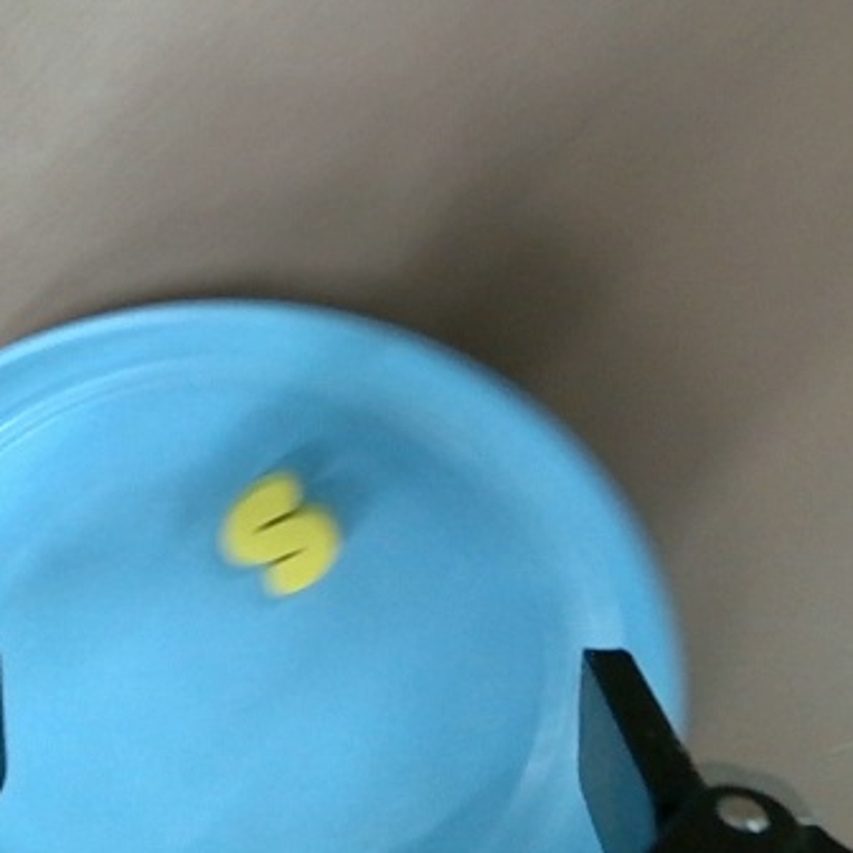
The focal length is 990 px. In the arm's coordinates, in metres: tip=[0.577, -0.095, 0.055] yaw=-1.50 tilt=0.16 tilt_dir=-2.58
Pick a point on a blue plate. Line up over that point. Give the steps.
Blue plate: at (356, 734)
Spot straight below the gripper: (290, 547)
Error right in the image ≈ 0.013 m
Error up in the image ≈ -0.051 m
Image right, in the arm's axes = (cos(yaw), sin(yaw)) = (cos(-1.50), sin(-1.50)) = (0.071, -0.997)
Image up, in the arm's axes = (-sin(yaw), cos(yaw)) = (0.997, 0.071)
Move = error right × image right + error up × image up = 0.013 × (0.071, -0.997) + (-0.051) × (0.997, 0.071) = (-0.050, -0.017) m
New position = tip + move = (0.577, -0.095) + (-0.050, -0.017) = (0.527, -0.112) m
Length of the move = √((-0.050)² + (-0.017)²) = 0.053 m
Lined up already (within 0.02 m)? 0.053 ≥ 0.02, so no
